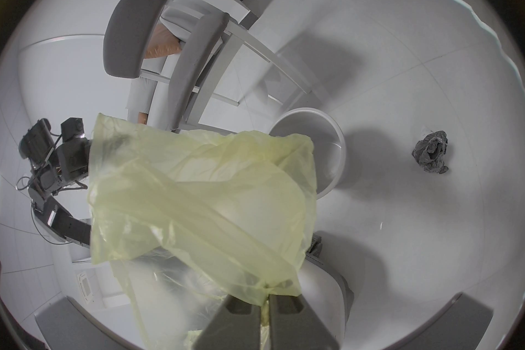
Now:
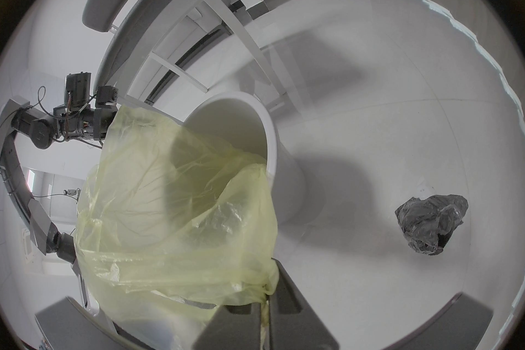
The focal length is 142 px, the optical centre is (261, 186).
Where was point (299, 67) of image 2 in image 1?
[313, 68]
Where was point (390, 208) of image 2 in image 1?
[407, 153]
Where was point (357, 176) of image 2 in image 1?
[379, 138]
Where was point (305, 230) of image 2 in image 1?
[355, 184]
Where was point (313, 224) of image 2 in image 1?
[360, 178]
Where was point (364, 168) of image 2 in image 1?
[383, 132]
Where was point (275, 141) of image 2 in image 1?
[339, 130]
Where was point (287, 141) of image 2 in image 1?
hidden
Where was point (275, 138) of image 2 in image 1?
[338, 129]
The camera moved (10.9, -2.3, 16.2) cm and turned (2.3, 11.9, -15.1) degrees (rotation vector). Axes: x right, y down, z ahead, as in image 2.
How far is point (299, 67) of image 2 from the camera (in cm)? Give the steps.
In image 1: (313, 68)
Lens distortion: too large to triangulate
Estimated depth ~ 39.8 cm
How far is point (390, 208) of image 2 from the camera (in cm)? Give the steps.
In image 1: (407, 153)
Lens distortion: too large to triangulate
Estimated depth ~ 23.6 cm
